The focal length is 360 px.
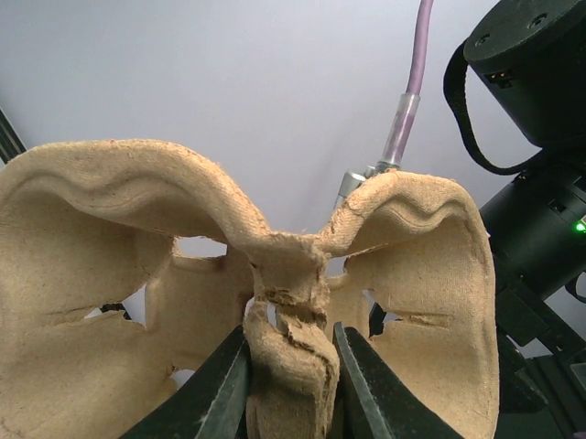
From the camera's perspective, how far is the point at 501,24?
0.509 ft

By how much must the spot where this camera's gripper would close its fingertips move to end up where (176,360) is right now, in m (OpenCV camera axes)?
(-0.044, 0.018, 0.036)

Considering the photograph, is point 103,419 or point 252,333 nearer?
point 252,333

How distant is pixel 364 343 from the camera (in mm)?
81

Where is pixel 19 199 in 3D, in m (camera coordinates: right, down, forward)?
(-0.072, -0.006, 0.093)

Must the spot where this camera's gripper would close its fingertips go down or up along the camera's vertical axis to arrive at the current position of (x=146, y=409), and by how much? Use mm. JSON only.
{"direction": "down", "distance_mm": 31}

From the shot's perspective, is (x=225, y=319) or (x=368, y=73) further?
(x=368, y=73)

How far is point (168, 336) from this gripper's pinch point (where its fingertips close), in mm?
62

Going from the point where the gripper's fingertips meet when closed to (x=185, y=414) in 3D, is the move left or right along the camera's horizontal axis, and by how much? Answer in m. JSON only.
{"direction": "left", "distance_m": 0.017}

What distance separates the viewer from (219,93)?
0.529m

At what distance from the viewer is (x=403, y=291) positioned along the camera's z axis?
5.53 inches

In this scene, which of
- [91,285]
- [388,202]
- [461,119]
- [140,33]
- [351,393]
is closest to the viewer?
[351,393]

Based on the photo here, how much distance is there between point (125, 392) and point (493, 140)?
0.594 metres

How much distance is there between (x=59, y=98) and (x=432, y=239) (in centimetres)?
60.7

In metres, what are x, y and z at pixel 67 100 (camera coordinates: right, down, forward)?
(-0.345, -0.184, 0.539)

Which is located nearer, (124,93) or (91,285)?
(91,285)

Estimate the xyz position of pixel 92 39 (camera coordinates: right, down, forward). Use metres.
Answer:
(-0.288, -0.259, 0.506)

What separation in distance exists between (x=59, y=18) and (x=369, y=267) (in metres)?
0.588

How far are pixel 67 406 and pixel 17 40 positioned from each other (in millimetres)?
604

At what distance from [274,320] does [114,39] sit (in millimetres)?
566

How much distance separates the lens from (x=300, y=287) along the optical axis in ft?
0.264

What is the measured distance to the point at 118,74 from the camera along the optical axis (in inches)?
20.60

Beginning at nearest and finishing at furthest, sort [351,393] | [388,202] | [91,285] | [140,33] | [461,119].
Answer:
[351,393]
[388,202]
[91,285]
[461,119]
[140,33]

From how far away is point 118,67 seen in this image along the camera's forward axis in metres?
0.519

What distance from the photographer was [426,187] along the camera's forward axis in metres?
0.104

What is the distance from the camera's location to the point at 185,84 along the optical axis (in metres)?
0.526

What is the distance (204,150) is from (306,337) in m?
0.523
